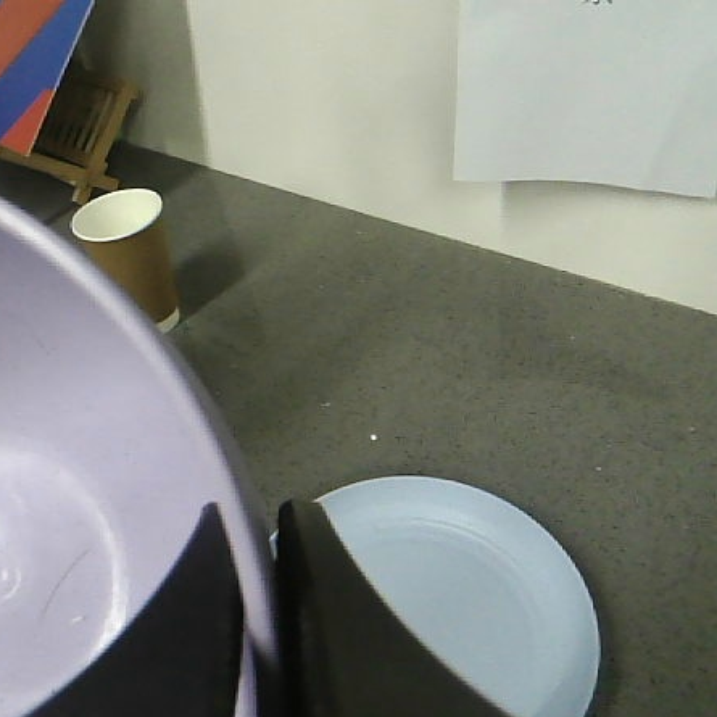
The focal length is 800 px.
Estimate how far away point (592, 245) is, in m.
0.74
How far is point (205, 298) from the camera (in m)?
0.84
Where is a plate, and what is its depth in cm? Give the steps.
Pixel: (468, 571)
Opposite edges: (366, 480), (593, 686)
Apparent size = √((593 − 366)² + (686 − 480)²) = 307 px
True size ≈ 19.4 cm
Distance from the camera = focal length × true size / apparent size = 800 × 19.4 / 307 = 50.6 cm
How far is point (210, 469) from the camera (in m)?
0.11
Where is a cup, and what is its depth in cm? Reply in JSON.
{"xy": [116, 226], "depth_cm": 77.5}
